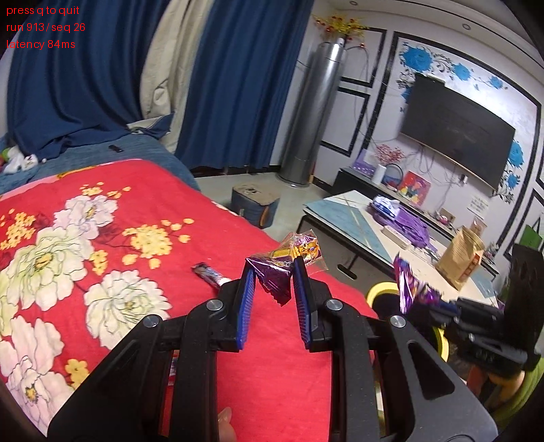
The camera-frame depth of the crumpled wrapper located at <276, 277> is 4.6 in.
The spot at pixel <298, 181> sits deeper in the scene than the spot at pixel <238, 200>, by 43.2 in.
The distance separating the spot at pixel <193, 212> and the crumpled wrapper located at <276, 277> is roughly 12.1 in.
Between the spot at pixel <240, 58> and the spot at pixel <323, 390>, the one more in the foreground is the spot at pixel <323, 390>.
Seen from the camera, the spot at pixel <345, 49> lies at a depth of 74.4 in.
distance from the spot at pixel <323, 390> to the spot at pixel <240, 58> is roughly 82.5 in
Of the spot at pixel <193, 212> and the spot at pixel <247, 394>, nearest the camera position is the spot at pixel <247, 394>.
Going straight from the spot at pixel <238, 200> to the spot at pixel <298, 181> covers 49.7 in.
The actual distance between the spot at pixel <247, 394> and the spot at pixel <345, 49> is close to 119.1 in.
